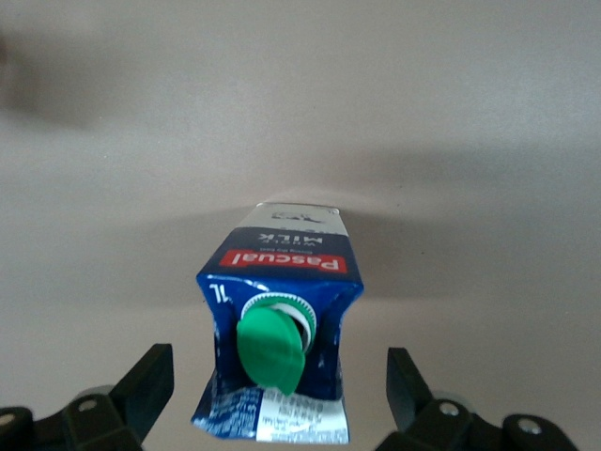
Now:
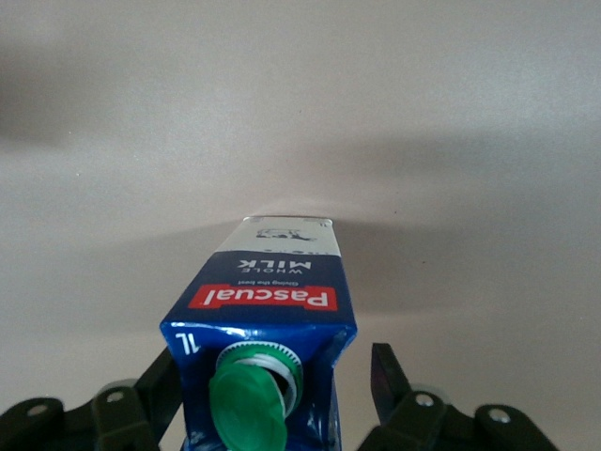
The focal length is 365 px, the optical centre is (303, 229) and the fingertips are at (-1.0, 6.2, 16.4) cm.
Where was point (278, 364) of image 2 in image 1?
[296, 312]
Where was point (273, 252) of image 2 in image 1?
[288, 229]
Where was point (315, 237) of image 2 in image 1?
[325, 220]
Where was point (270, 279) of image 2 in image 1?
[288, 248]
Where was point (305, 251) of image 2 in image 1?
[317, 230]
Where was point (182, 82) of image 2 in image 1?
[207, 75]
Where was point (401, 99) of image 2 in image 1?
[408, 100]
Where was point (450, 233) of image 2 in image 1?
[448, 227]
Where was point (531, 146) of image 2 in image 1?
[526, 149]
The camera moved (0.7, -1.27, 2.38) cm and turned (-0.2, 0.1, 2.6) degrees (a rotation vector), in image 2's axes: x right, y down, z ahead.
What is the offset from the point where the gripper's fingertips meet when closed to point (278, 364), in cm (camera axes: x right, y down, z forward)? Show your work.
In image 1: (296, 312)
Lens distortion: small
Corrected for the turn = (296, 312) rotated by (0.2, -0.1, -2.6) degrees = (299, 311)
Parallax in y = 311 - 364 = -53 px
Pixels from centre = 311 - 229 = 82 px
Depth = (focal length * move down - pixels from centre * move ahead) / parallax = (365 * (-1.27) - 82 * 2.38) / (-53) = (-463.55 - 195.16) / (-53) = -658.71 / (-53) = 12.4 cm
Right of the camera = (x - centre x) * depth / focal length = (278 - 303) * 12.4 / 365 = -0.8 cm
Down from the camera = (y - centre y) * depth / focal length = (364 - 229) * 12.4 / 365 = 4.6 cm
Offset = (right, down, depth) - fingertips = (-0.8, 4.6, 12.4) - (-1.0, 6.2, 16.4) = (0.2, -1.6, -4.0) cm
Between the fingers? no
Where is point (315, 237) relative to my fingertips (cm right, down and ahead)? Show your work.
In image 1: (325, 220)
Lens distortion: small
Corrected for the turn = (325, 220) rotated by (0.2, -0.1, -2.6) degrees = (324, 218)
Parallax in y = 218 - 237 = -19 px
Pixels from centre = 218 - 229 = -11 px
Depth = (focal length * move down - pixels from centre * move ahead) / parallax = (365 * (-1.27) - (-11) * 2.38) / (-19) = (-463.55 - (-26.18)) / (-19) = -437.37 / (-19) = 23.0 cm
Right of the camera = (x - centre x) * depth / focal length = (315 - 303) * 23.0 / 365 = 0.8 cm
Down from the camera = (y - centre y) * depth / focal length = (237 - 229) * 23.0 / 365 = 0.5 cm
Offset = (right, down, depth) - fingertips = (0.8, 0.5, 23.0) - (-1.0, 6.2, 16.4) = (1.8, -5.7, 6.6) cm
Between the fingers? no
